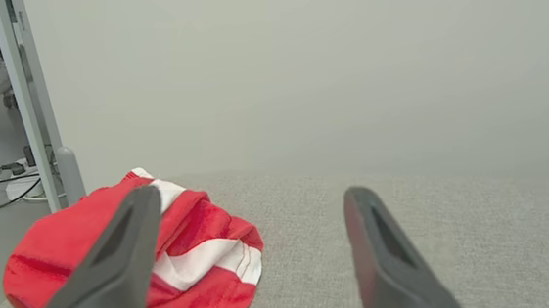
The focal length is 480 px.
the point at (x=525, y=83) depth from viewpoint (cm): 67.0
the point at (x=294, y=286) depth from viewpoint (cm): 31.6
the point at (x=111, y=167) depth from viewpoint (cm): 94.5
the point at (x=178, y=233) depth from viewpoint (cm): 31.1
